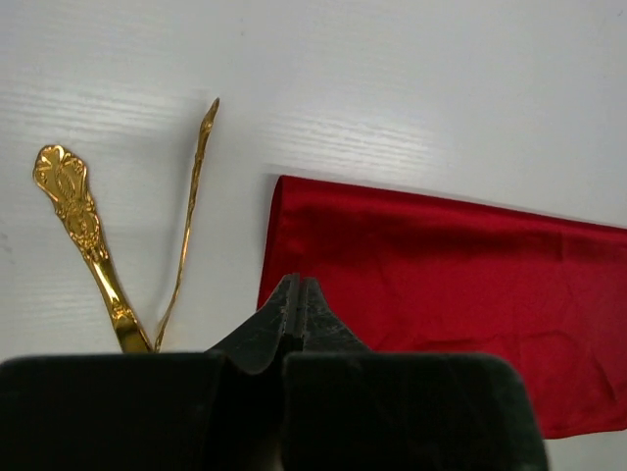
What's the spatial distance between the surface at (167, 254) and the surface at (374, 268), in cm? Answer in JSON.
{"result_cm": 14.7}
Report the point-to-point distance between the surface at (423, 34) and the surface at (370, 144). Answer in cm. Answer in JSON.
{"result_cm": 8.4}
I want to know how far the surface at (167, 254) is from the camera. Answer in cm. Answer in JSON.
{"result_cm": 23.9}
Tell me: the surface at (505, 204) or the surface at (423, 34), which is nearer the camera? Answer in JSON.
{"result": "surface at (423, 34)"}
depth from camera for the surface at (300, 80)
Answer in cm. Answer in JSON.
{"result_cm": 24.3}
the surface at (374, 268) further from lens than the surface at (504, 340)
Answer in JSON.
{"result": false}
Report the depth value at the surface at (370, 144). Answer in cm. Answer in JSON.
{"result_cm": 26.9}
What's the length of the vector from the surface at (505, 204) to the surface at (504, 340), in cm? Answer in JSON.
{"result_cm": 13.0}
